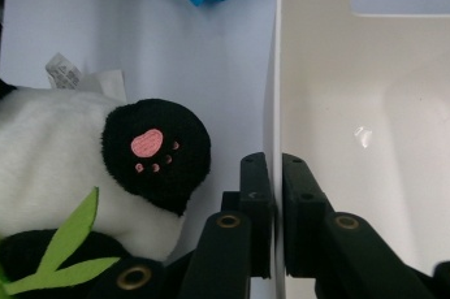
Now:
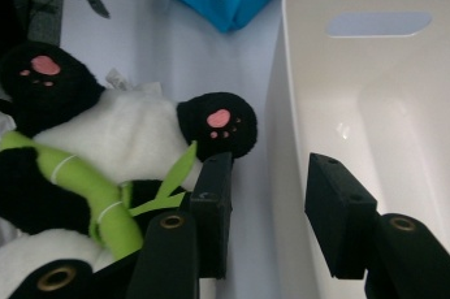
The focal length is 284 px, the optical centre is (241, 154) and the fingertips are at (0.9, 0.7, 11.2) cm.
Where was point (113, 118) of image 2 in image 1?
[4, 138]
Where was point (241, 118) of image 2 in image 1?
[180, 143]
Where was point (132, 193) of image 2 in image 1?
[10, 258]
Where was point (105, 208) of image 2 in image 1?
out of view
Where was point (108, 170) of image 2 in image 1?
out of view
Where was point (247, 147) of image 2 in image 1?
[192, 182]
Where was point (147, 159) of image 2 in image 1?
[50, 198]
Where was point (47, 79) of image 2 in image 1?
out of view
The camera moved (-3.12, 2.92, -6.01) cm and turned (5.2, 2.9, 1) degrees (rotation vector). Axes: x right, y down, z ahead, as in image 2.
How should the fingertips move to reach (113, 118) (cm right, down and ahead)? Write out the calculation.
In image 1: (4, 138)
Lens distortion: small
Without the rotation = (4, 138) rotated by (-5.2, -2.9, -1) degrees = (-21, 168)
Disparity in x = -21 - 113 = -134 px
Pixels from centre = -21 - 241 = -262 px
Depth = (focal length · move right - pixels from centre · move ahead) / disparity = (284 · (-3.12) - (-262) · (-6.01)) / (-134) = (-886.08 - 1574.62) / (-134) = -2460.7 / (-134) = 18.4 cm
Right of the camera = (x - centre x) · depth / focal length = (113 - 241) · 18.4 / 284 = -8.3 cm
Down from the camera = (y - centre y) · depth / focal length = (118 - 154) · 18.4 / 284 = -2.3 cm
From the fingertips = (right, down, depth) - fingertips = (-8.3, -2.3, 18.4) - (0.9, 0.7, 11.2) = (-9.2, -3.0, 7.2) cm
Between the fingers? no
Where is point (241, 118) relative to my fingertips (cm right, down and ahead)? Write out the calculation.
In image 1: (180, 143)
Lens distortion: small
Without the rotation = (180, 143) rotated by (-5.2, -2.9, -1) degrees = (165, 170)
Disparity in x = 165 - 241 = -76 px
Pixels from centre = 165 - 241 = -76 px
Depth = (focal length · move right - pixels from centre · move ahead) / disparity = (284 · (-3.12) - (-76) · (-6.01)) / (-76) = (-886.08 - 456.76) / (-76) = -1342.84 / (-76) = 17.7 cm
Right of the camera = (x - centre x) · depth / focal length = (241 - 241) · 17.7 / 284 = 0.0 cm
Down from the camera = (y - centre y) · depth / focal length = (118 - 154) · 17.7 / 284 = -2.2 cm
From the fingertips = (right, down, depth) - fingertips = (0.0, -2.2, 17.7) - (0.9, 0.7, 11.2) = (-0.9, -2.9, 6.5) cm
Between the fingers? no
